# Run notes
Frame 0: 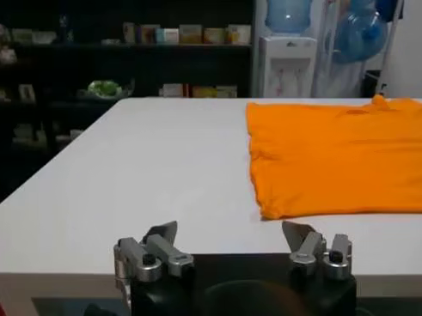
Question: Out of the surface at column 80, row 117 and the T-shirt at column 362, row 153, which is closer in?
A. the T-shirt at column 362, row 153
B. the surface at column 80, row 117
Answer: A

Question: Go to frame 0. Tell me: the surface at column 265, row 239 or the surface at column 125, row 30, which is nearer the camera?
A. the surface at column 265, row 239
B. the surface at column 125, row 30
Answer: A

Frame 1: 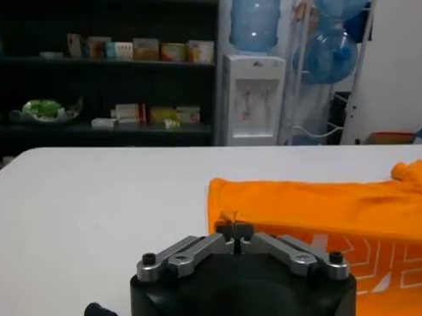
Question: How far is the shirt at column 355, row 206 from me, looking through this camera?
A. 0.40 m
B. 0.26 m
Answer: A

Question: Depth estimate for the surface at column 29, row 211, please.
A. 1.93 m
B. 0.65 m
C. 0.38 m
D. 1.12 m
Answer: C

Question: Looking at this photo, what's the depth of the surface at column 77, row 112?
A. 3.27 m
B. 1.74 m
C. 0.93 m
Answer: B

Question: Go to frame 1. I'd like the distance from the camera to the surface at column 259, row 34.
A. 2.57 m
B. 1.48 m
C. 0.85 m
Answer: B

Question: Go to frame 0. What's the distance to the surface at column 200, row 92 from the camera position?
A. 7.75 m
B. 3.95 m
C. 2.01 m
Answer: C

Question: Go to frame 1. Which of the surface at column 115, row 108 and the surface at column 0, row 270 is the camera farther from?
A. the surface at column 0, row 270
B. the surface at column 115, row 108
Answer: B

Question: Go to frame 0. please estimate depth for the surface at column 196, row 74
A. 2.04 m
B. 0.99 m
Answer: A

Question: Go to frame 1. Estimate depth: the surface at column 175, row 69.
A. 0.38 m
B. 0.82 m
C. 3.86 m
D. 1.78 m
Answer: D

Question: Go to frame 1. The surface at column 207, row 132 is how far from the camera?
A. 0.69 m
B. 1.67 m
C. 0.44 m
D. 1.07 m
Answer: B

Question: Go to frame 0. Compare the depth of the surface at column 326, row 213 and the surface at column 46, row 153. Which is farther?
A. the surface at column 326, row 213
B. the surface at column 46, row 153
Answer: B

